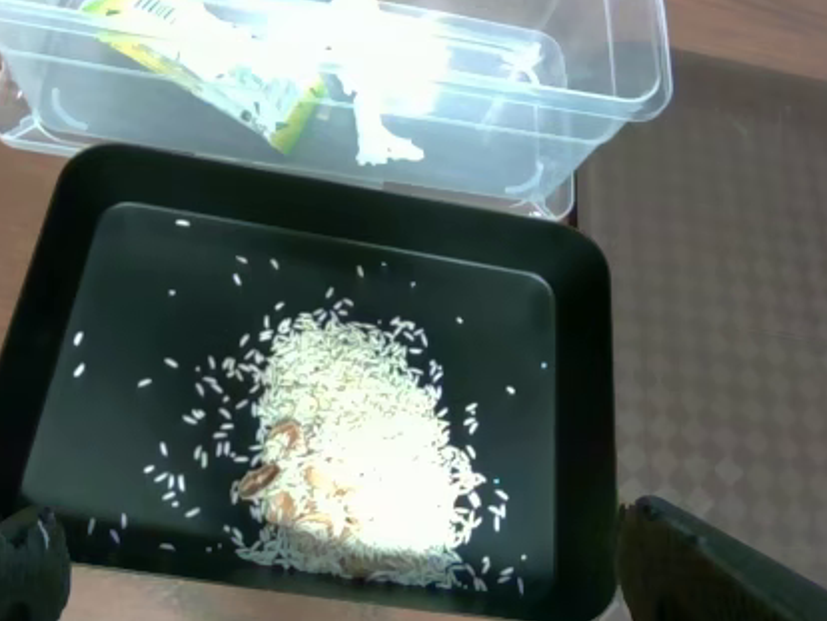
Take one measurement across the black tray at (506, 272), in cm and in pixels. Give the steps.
True span ≈ 27.2 cm
Edges: (6, 339), (612, 436)
Span in the image = √((612 - 6)² + (436 - 339)²) = 614 px
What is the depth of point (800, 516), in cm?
32.8
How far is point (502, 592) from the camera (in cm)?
29.7
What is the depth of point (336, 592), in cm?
26.8
